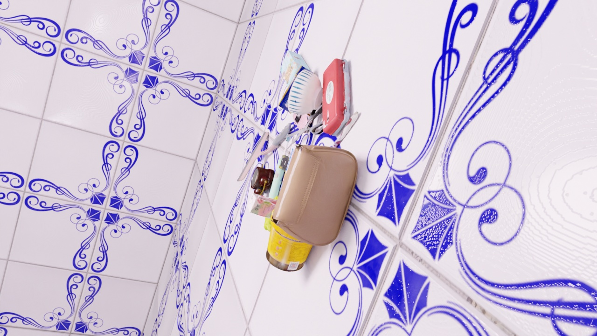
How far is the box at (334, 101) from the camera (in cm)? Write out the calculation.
Edges: (336, 58), (336, 135)
True size across the view ≈ 18.8 cm
Size in pixels = 135 - 58 = 77 px
Focal length ≈ 430 px
Distance from the camera = focal length · true size / size in pixels = 430 · 18.8 / 77 = 105.0 cm
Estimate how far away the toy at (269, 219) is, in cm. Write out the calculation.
Edges: (276, 195), (268, 231)
True size across the view ≈ 10.6 cm
Size in pixels = √((276 - 268)² + (231 - 195)²) = 37 px
Distance from the camera = focal length · true size / size in pixels = 430 · 10.6 / 37 = 123.2 cm
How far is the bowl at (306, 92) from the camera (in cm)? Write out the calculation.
Edges: (303, 69), (303, 114)
True size across the view ≈ 11.8 cm
Size in pixels = 114 - 69 = 45 px
Distance from the camera = focal length · true size / size in pixels = 430 · 11.8 / 45 = 112.8 cm
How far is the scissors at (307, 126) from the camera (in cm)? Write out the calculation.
Edges: (321, 105), (285, 152)
True size across the view ≈ 16.0 cm
Size in pixels = √((321 - 285)² + (152 - 105)²) = 59 px
Distance from the camera = focal length · true size / size in pixels = 430 · 16.0 / 59 = 116.6 cm
